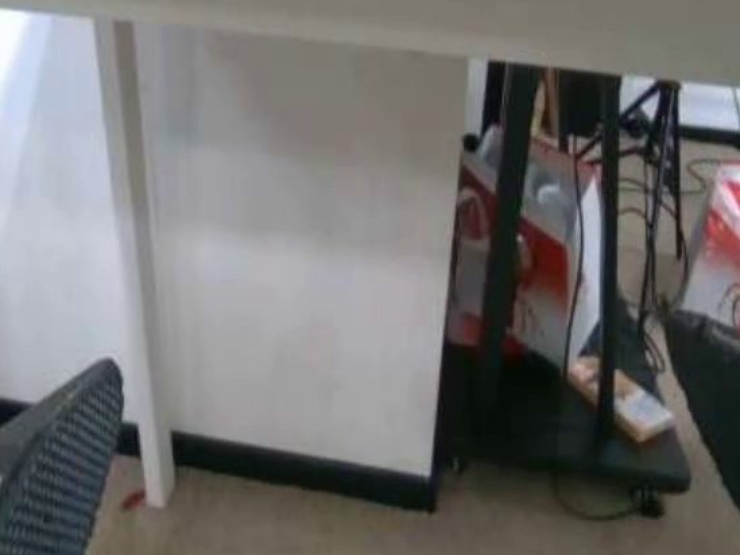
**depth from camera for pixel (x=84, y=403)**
about 4.1 inches

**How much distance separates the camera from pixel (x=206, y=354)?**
about 40.0 inches

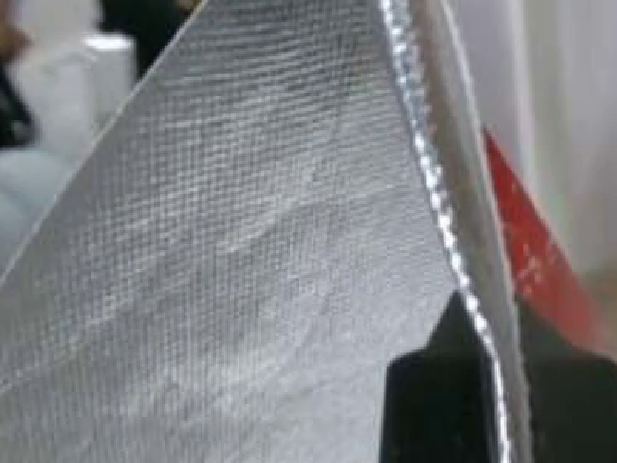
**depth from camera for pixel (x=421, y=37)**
about 5.2 inches

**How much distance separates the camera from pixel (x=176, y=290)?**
about 7.4 inches

